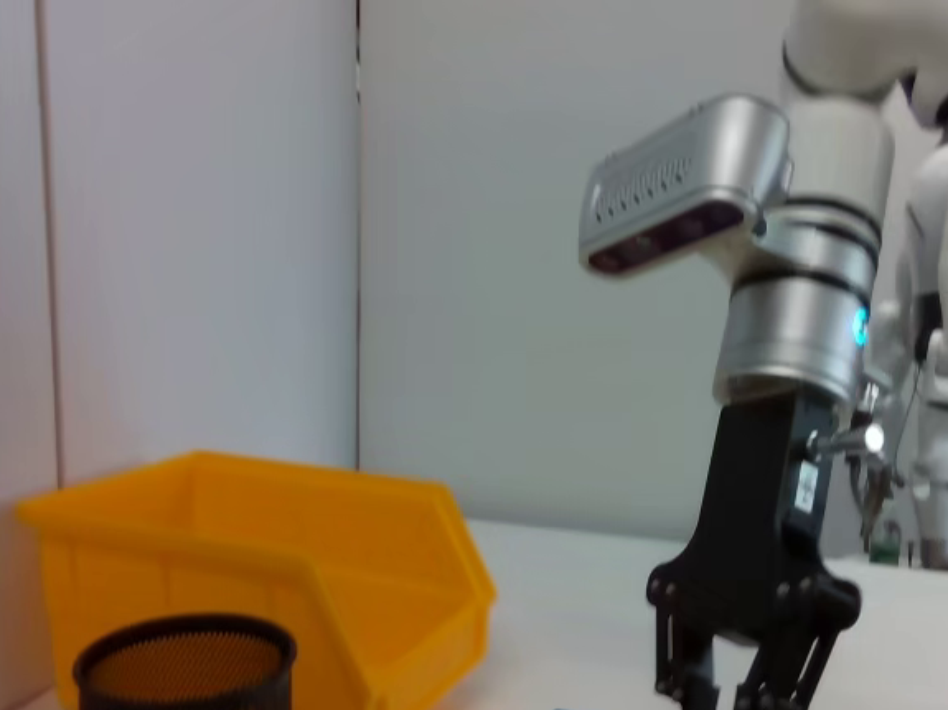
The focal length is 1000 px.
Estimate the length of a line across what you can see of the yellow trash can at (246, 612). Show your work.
Actual span ≈ 23.6 cm
Endpoints: (45, 585), (486, 645)
Span in pixels = √((486 − 45)² + (645 − 585)²) = 445 px
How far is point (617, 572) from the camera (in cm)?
80.1
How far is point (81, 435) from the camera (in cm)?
58.7
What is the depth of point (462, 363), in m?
0.920
